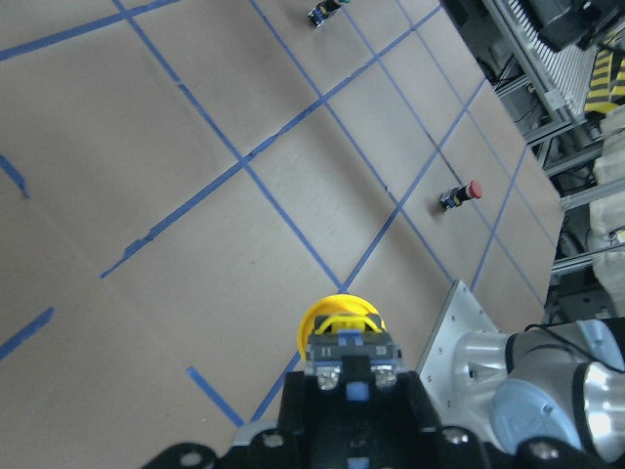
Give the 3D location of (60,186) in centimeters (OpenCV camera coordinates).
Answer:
(-26.4, -5.2, 46.8)

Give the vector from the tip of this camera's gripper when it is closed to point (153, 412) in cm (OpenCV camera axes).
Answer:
(-17.6, 12.2, 29.9)

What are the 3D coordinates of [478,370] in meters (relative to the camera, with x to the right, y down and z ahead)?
(0.279, 0.230, 0.776)

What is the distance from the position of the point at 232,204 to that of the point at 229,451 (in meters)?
0.502

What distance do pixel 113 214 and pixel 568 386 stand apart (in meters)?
0.573

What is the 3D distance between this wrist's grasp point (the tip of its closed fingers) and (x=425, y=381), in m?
0.626

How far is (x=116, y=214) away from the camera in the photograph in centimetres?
49.8

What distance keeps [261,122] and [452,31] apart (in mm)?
844

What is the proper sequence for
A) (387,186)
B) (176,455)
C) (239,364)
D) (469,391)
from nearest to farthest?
(176,455), (239,364), (469,391), (387,186)

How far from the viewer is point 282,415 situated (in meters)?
0.127

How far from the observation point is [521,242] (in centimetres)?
115.7

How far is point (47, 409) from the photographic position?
40.2 centimetres

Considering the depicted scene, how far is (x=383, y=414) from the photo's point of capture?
12.9cm

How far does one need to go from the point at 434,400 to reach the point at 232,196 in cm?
45.9

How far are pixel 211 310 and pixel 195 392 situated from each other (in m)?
0.093

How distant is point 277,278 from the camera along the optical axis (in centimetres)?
61.5

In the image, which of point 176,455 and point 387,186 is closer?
point 176,455

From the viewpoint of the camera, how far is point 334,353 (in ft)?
0.456

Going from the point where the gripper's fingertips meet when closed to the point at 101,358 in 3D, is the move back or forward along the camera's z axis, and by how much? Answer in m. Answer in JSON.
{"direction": "forward", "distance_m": 0.283}

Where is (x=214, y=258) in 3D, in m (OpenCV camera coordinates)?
(-0.125, 0.027, 0.561)

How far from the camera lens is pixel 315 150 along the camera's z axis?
746 mm

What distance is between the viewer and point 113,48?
0.559 metres

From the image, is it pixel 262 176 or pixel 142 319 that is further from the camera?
pixel 262 176

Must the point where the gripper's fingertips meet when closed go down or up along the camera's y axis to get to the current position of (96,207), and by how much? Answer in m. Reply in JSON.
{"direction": "up", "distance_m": 0.088}

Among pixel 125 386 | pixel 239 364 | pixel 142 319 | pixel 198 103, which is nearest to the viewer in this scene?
pixel 125 386

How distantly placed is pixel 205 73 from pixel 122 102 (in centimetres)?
14.3

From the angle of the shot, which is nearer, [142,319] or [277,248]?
[142,319]
